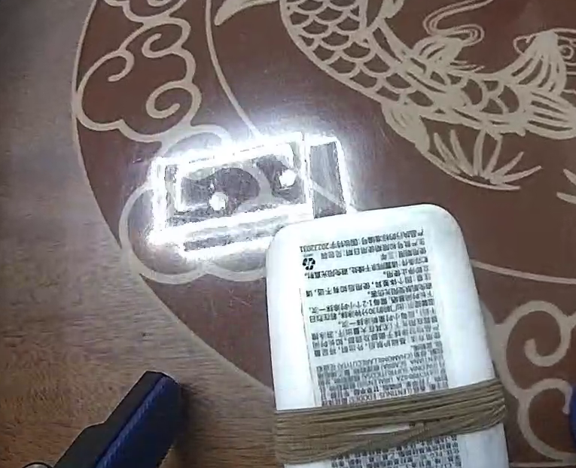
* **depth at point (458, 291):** 8.3 cm.
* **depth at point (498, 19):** 13.4 cm.
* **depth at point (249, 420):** 11.5 cm.
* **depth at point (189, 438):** 11.7 cm.
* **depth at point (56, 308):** 13.4 cm.
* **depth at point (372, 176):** 12.6 cm.
